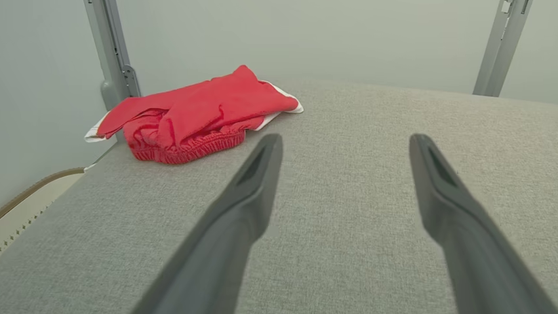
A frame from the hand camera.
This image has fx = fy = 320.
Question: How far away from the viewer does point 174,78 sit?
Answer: About 975 mm.

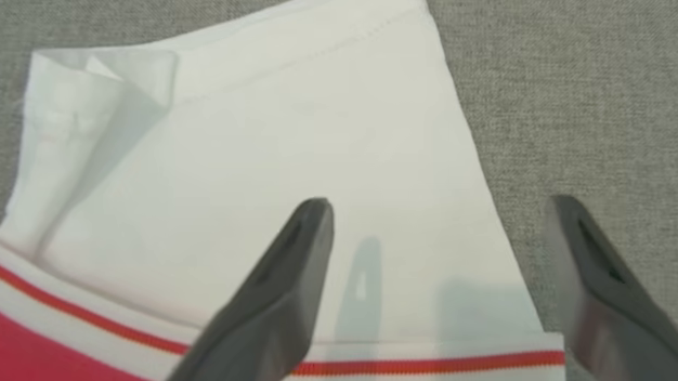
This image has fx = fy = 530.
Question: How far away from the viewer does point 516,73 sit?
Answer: About 159 mm.

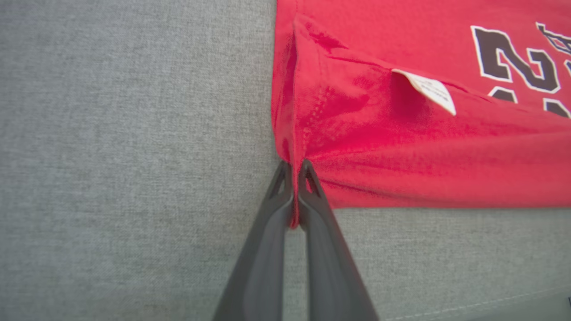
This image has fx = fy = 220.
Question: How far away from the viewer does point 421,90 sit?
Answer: About 106 mm.

